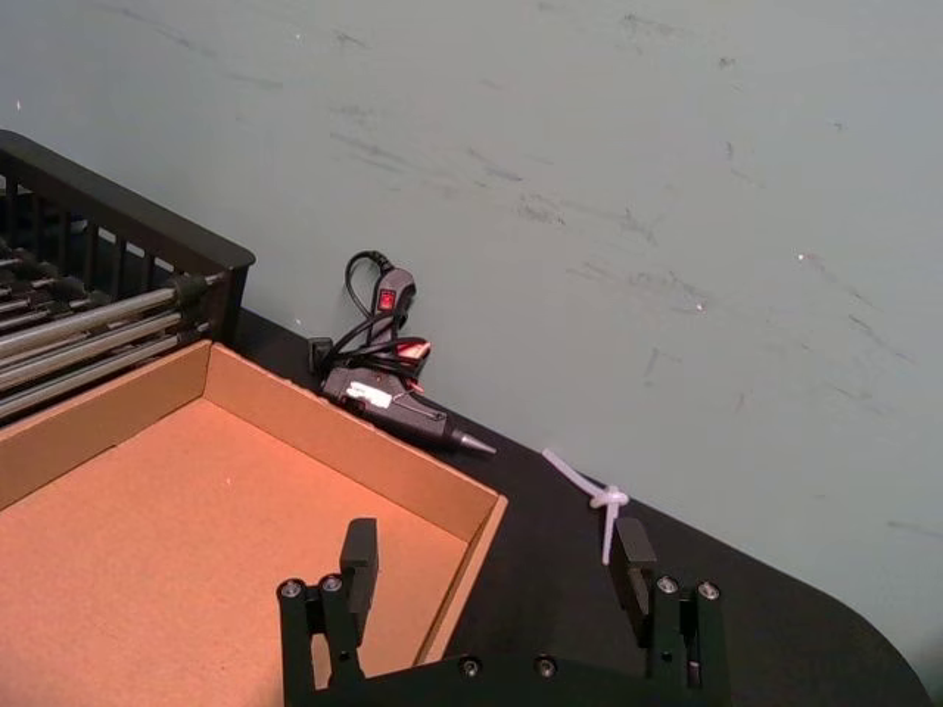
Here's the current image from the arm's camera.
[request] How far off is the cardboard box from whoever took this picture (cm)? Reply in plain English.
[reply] Estimated at 27.3 cm.
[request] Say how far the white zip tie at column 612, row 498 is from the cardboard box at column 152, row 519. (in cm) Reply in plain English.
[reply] They're about 26.8 cm apart.
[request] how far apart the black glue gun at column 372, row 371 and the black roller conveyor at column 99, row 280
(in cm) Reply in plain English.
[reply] About 19.6 cm apart.
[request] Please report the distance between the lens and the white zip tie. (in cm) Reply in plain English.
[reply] It's roughly 38.3 cm from the lens.
